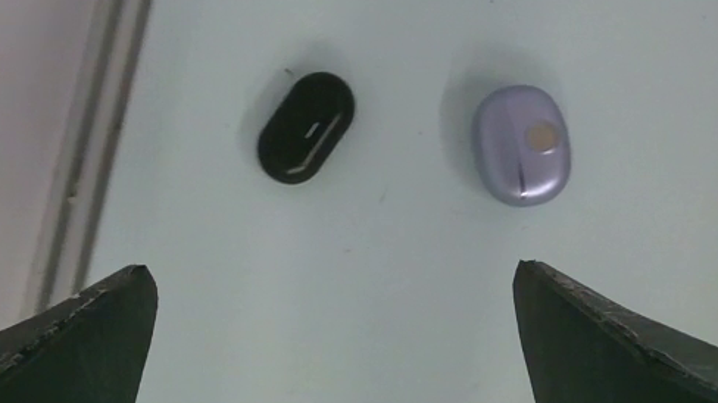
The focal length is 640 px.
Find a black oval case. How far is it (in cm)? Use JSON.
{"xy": [309, 121], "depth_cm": 34.2}
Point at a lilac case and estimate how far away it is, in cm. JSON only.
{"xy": [523, 150], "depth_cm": 31.9}
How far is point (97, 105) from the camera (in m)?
0.438
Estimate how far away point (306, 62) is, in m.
0.372
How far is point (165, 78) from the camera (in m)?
0.385
